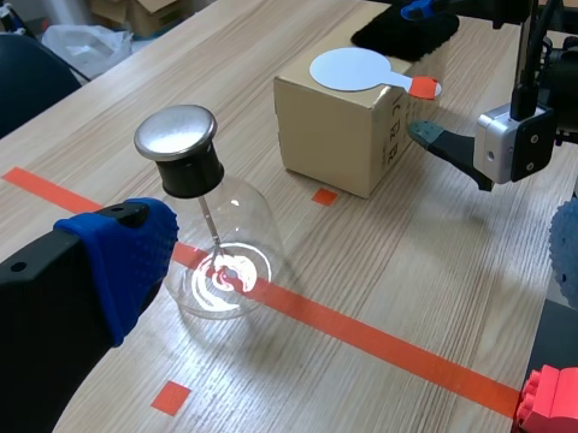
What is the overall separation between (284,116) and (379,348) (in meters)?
0.22

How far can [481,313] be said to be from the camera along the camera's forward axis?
13.75 inches

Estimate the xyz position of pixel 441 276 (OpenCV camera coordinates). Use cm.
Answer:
(12.3, 4.8, 37.6)

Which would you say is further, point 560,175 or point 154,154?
point 560,175

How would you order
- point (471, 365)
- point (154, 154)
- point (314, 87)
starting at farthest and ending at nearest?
point (314, 87) → point (471, 365) → point (154, 154)

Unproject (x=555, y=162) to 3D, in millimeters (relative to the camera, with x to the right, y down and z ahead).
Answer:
(265, -53, 448)

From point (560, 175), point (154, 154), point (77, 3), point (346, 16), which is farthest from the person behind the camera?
point (77, 3)

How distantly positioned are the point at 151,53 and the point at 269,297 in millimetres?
465

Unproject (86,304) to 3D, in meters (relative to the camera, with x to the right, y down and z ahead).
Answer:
(-0.036, 0.016, 0.087)

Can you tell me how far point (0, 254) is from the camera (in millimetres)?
448

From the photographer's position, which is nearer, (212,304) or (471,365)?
(471,365)

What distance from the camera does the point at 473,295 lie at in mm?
360

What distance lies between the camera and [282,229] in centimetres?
43.0

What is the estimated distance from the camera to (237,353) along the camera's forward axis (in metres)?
0.35

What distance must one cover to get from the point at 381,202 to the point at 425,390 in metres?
0.18

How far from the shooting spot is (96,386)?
1.145 ft

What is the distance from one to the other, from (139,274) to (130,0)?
239.4 centimetres

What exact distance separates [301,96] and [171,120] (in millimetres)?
144

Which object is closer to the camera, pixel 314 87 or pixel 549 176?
pixel 314 87

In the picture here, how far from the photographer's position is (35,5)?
7.547ft

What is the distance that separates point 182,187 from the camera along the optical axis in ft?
0.98

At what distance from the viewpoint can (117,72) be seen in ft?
2.16

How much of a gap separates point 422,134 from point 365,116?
2.52 inches
